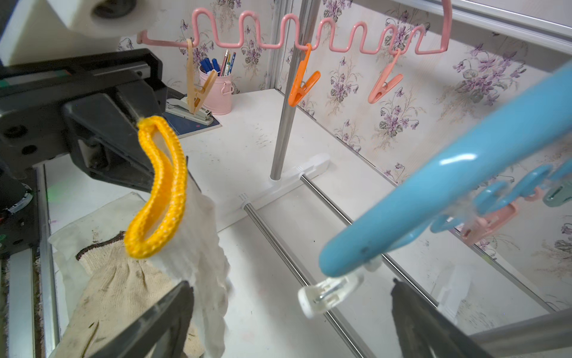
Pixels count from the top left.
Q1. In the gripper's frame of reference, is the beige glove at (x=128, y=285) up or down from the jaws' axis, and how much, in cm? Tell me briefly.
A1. Go 15.3 centimetres down.

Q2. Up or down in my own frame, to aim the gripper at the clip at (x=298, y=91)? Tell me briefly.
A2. It's up in the gripper's frame.

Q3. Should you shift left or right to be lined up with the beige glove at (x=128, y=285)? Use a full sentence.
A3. Relative to my fingers, the beige glove at (x=128, y=285) is on my left.

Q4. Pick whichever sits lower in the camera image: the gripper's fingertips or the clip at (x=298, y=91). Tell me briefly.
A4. In the camera image, the gripper's fingertips appear lower than the clip at (x=298, y=91).

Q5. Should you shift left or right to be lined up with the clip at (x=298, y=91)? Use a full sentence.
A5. Relative to my fingers, the clip at (x=298, y=91) is on my right.

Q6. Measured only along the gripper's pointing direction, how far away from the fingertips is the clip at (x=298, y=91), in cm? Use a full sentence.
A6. In the gripper's forward direction, the gap from the tips to the clip at (x=298, y=91) measures 25.6 centimetres.

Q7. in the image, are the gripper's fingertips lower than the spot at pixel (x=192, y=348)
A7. No.

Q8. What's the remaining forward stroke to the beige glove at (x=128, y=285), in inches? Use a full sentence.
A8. The approach depth from the fingertips to the beige glove at (x=128, y=285) is about 4.6 inches.

